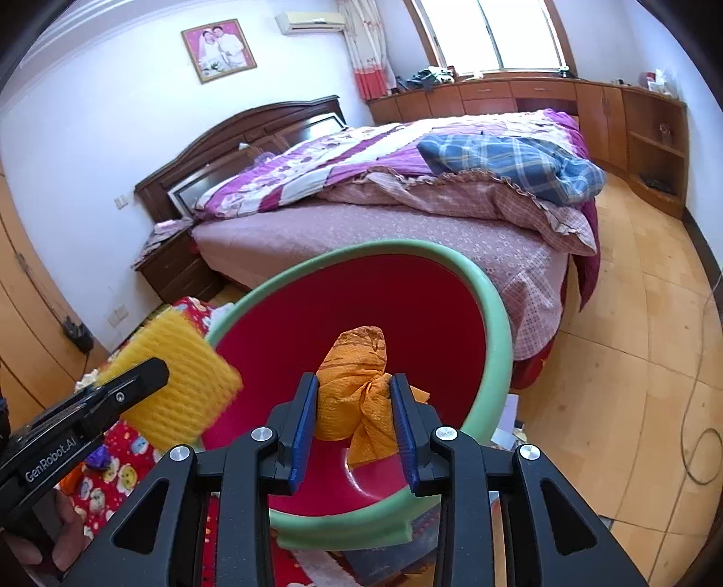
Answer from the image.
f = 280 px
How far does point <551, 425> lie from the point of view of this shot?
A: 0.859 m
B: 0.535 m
B
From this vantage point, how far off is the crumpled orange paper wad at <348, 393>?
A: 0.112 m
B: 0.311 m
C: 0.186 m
A
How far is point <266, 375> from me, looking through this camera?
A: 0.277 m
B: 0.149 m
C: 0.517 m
A
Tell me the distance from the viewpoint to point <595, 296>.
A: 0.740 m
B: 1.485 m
A
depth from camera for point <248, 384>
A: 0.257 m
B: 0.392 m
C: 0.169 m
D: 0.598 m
A
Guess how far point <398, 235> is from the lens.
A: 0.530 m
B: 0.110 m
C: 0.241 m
A
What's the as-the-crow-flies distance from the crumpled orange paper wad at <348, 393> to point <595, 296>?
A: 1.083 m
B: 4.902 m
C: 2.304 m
A
